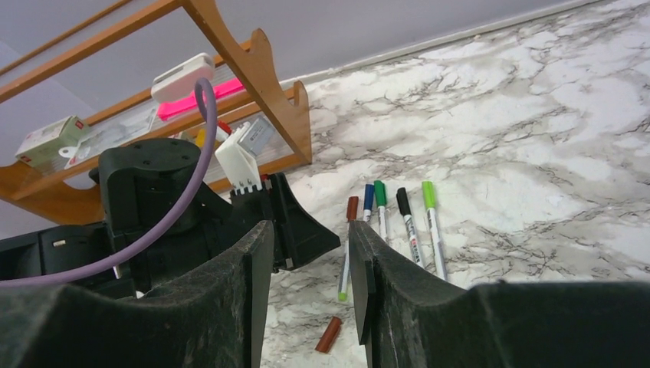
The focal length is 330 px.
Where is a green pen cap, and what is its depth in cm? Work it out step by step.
Location: (427, 185)
Edges: (426, 180), (431, 207)
Span in pixels = sqrt((431 - 426)^2 + (207 - 180)^2) = 27 px
Physical span: about 3.6 cm
Distance = focal length * physical span / span in pixels = 330 * 3.6 / 27 = 44.0 cm
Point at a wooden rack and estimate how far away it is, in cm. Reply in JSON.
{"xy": [39, 192], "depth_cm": 58.2}
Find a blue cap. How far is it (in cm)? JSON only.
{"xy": [369, 197], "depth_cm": 45.2}
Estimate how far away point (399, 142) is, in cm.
49.4
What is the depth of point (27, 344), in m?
0.031
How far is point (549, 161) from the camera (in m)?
0.390
